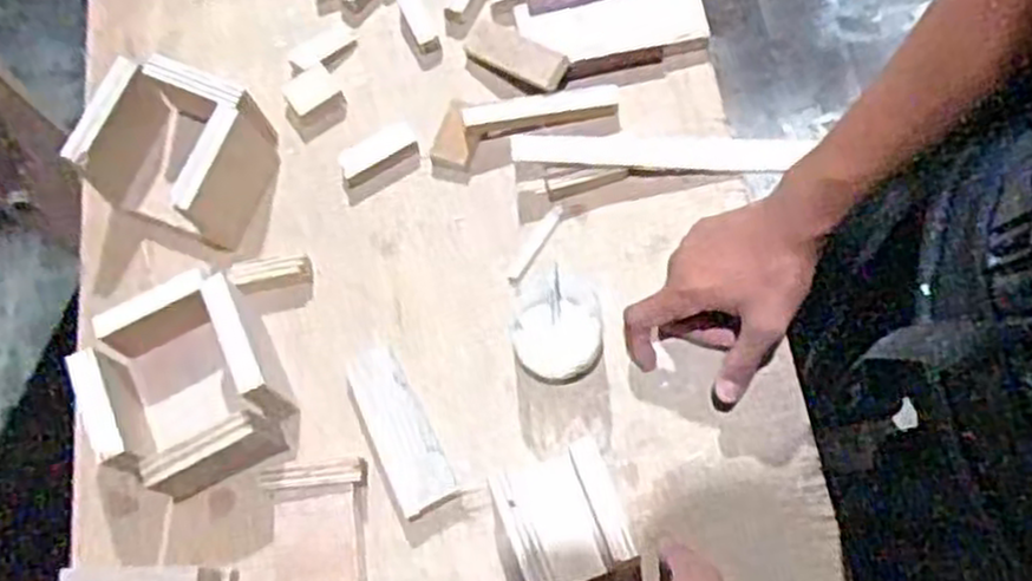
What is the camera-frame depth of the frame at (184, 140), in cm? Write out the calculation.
Edge pixels: (89, 101), (266, 190)
Physical span across the line of sight ≈ 15.2 cm
Span in pixels = √((266 − 89)² + (190 − 101)²) = 198 px
Focal length ≈ 890 px
Distance = focal length × physical span ÷ span in pixels = 890 × 15.2 ÷ 198 = 68.3 cm
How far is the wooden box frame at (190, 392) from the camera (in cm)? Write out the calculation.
Edge pixels: (69, 377), (288, 377)
Physical span across the line of sight ≈ 15.1 cm
Span in pixels = 288 − 69 = 219 px
Distance = focal length × physical span ÷ span in pixels = 890 × 15.1 ÷ 219 = 61.4 cm
